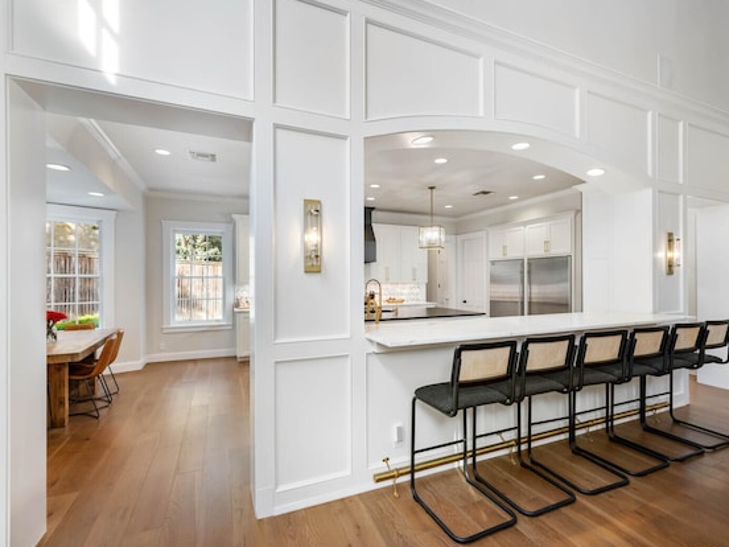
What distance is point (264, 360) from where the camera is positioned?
6.85 feet

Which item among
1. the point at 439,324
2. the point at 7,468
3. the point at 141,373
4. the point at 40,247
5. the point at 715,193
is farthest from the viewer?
the point at 141,373

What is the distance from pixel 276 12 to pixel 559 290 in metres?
5.71

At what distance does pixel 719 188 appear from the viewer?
4.00 meters

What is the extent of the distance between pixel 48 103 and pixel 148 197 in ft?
14.4

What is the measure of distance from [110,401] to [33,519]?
2443 millimetres

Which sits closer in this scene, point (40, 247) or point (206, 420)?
point (40, 247)

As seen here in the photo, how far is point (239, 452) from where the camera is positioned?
2.88 meters

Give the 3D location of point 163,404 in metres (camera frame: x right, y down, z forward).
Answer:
(-2.20, 1.44, 3.94)

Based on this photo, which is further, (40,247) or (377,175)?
(377,175)

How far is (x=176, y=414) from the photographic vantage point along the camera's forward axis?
3.67 metres

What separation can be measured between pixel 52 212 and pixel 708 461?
747cm

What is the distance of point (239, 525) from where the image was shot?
6.60ft

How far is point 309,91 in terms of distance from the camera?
221 cm

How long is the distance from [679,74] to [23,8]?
17.6 ft

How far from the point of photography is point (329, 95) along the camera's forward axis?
88.9 inches

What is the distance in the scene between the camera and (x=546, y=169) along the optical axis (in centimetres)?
483

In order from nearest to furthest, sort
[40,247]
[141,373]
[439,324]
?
[40,247]
[439,324]
[141,373]

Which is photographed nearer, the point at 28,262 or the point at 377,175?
the point at 28,262

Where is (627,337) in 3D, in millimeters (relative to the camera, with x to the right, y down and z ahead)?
(2014, 489, 2676)

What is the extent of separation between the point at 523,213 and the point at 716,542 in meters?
5.74

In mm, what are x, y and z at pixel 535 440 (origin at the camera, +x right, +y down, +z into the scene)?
(1395, 1360, 2864)

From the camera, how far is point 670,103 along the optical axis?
3.60m
